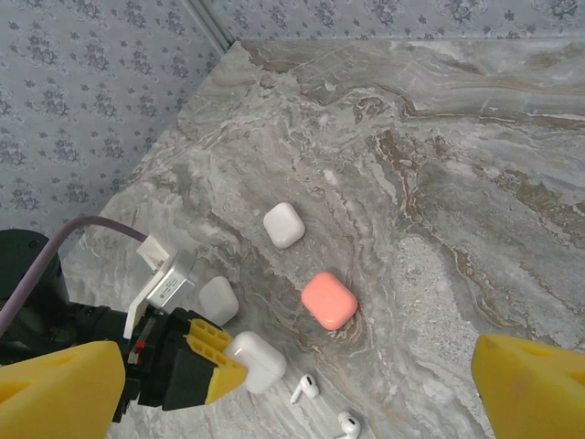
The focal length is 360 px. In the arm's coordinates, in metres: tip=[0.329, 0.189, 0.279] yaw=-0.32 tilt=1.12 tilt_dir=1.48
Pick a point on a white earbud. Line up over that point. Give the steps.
White earbud: at (307, 384)
Where the gripper would land: (437, 432)
Error right in the picture ≈ -0.106 m
Error up in the picture ≈ 0.045 m
Picture right, in the arm's axes = (cos(yaw), sin(yaw)) = (cos(-0.32), sin(-0.32)) = (0.949, -0.315)
Picture up, in the arm's axes = (-sin(yaw), cos(yaw)) = (0.315, 0.949)
Move = error right · picture right + error up · picture up = -0.106 · (0.949, -0.315) + 0.045 · (0.315, 0.949) = (-0.086, 0.076) m
Goal = tip + move = (0.329, 0.189) + (-0.086, 0.076) = (0.243, 0.265) m
Length of the move = √((-0.086)² + 0.076²) = 0.115 m
Lined up already (within 0.02 m)? 0.115 ≥ 0.02, so no
